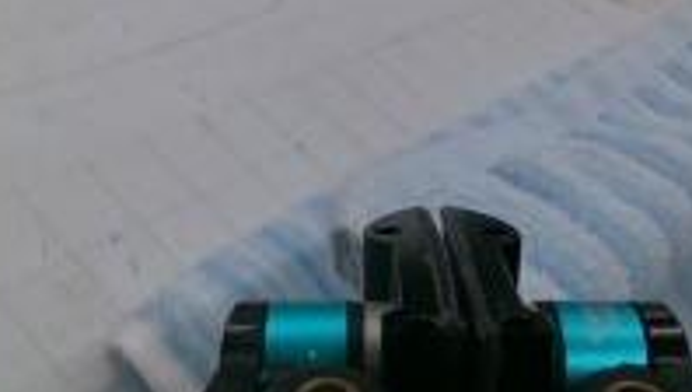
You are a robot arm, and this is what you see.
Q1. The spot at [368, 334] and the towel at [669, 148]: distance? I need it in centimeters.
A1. 13.9 centimeters

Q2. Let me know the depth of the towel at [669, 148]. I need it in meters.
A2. 0.195 meters

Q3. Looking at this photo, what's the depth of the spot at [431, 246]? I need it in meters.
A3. 0.104 meters

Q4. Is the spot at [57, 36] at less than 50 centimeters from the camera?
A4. yes

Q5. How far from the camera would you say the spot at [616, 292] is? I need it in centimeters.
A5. 17.1 centimeters

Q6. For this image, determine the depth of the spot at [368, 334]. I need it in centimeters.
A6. 8.6 centimeters

